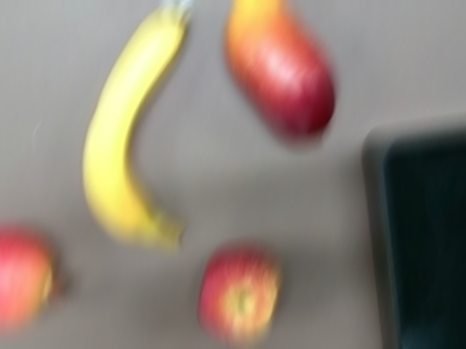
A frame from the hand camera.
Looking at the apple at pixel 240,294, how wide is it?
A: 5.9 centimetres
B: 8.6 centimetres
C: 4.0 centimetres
A: 5.9 centimetres
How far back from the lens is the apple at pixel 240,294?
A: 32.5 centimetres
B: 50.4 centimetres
B: 50.4 centimetres
